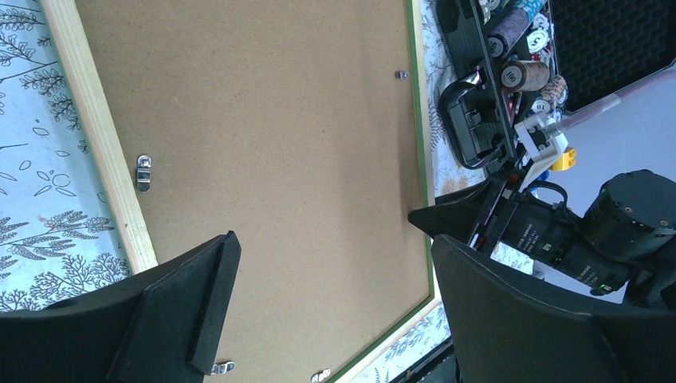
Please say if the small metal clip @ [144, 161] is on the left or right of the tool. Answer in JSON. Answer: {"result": "left"}
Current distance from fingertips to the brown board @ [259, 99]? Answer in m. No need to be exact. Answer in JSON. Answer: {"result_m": 0.16}
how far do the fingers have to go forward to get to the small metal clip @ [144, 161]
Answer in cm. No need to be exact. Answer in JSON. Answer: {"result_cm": 8}
